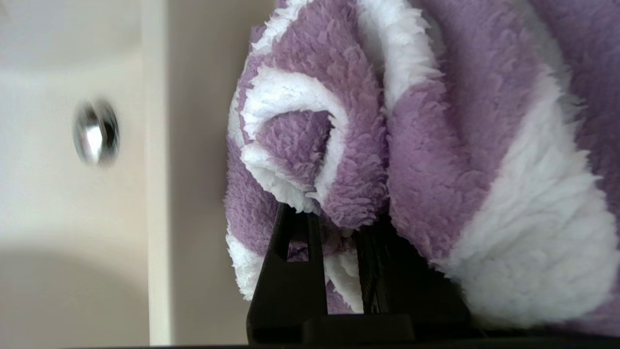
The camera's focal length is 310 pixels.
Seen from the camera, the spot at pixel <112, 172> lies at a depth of 27cm.
